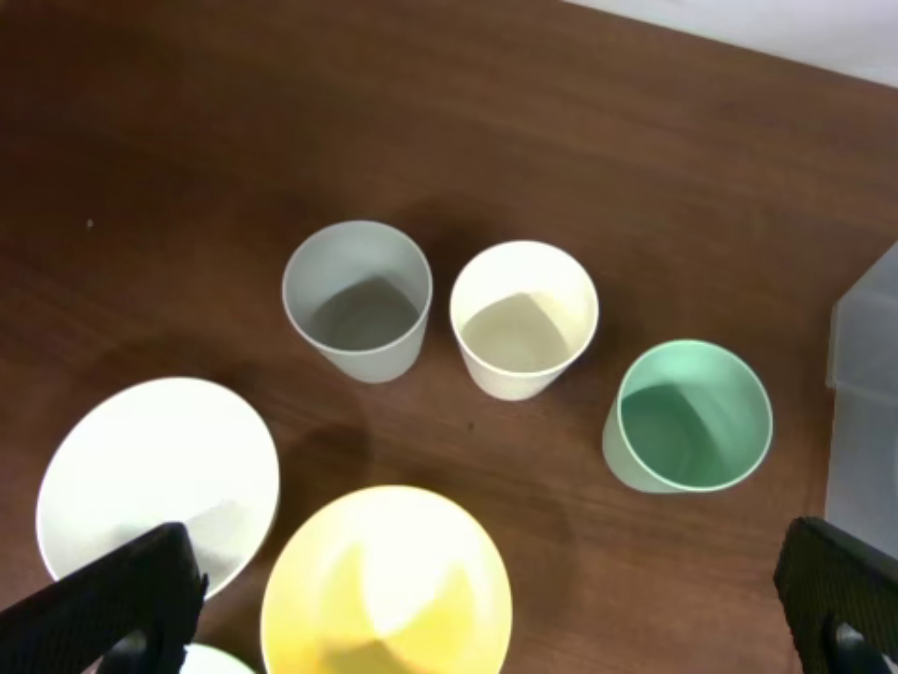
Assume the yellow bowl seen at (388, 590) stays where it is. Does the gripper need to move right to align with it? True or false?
False.
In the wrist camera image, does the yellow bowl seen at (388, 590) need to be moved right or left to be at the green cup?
Right.
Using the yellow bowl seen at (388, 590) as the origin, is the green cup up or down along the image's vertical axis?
Up.
